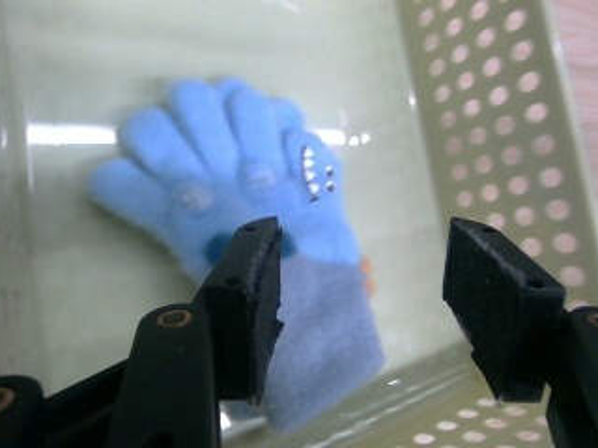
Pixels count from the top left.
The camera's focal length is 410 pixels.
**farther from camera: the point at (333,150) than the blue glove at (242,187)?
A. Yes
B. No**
A. Yes

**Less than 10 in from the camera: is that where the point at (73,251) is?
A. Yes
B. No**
A. Yes

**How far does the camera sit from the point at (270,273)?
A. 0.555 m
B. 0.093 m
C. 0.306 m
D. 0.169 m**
B. 0.093 m

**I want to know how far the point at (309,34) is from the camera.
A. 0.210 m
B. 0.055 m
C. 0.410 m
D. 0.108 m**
A. 0.210 m

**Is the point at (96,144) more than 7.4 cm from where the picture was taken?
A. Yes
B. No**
A. Yes

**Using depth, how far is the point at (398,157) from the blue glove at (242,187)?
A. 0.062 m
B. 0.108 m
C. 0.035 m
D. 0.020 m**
B. 0.108 m

